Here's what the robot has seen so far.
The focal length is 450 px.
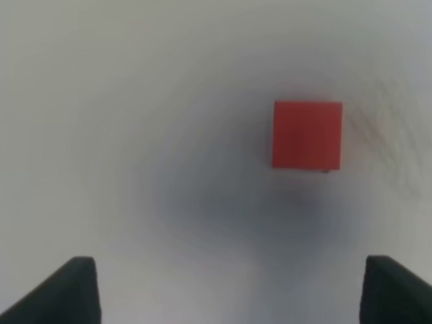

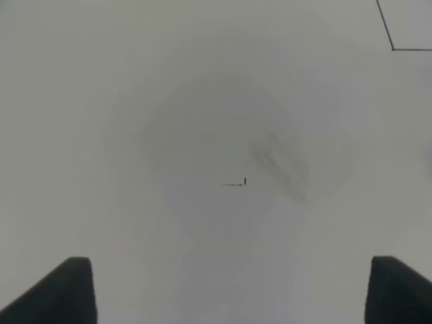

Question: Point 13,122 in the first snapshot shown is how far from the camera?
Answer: 34.8 cm.

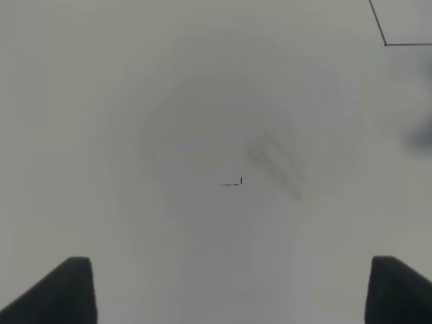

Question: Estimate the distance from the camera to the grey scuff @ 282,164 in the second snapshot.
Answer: 40.0 cm.

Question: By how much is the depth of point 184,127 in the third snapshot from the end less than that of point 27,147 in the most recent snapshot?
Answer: 8.6 cm.

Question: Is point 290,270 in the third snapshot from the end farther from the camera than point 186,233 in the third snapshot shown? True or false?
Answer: False.

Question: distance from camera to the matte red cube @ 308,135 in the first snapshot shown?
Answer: 26.9 cm.

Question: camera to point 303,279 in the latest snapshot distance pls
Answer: 34.1 cm.

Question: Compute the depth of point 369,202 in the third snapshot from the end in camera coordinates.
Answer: 30.6 cm.

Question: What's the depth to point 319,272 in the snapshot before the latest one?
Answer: 34.5 cm.

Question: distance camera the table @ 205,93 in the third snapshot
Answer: 44.8 cm.

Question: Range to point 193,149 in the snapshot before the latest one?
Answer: 40.9 cm.

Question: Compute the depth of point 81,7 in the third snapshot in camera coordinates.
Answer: 52.6 cm.

